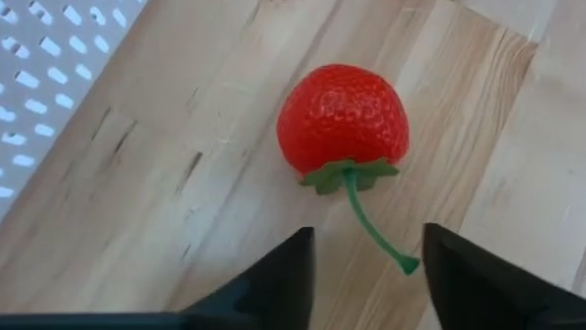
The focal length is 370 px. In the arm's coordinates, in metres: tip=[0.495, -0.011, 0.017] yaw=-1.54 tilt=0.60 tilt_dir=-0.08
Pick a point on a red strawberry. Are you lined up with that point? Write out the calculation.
Red strawberry: pixel (342, 118)
Where the gripper would land if lowered vertically: (359, 244)
Gap right in the picture ~ -0.008 m
Gap up in the picture ~ 0.032 m
Picture right, in the arm's axes = (cos(yaw), sin(yaw)) = (cos(-1.54), sin(-1.54)) = (0.031, -1.000)
Picture up, in the arm's axes = (-sin(yaw), cos(yaw)) = (1.000, 0.031)
Move = gap right * picture right + gap up * picture up = -0.008 * (0.031, -1.000) + 0.032 * (1.000, 0.031) = (0.032, 0.009) m
Goal = tip + move = (0.495, -0.011) + (0.032, 0.009) = (0.527, -0.002) m
Length of the move = sqrt(0.032**2 + 0.009**2) = 0.033 m
Lined up (within 0.02 m)? 0.033 >= 0.02, so no
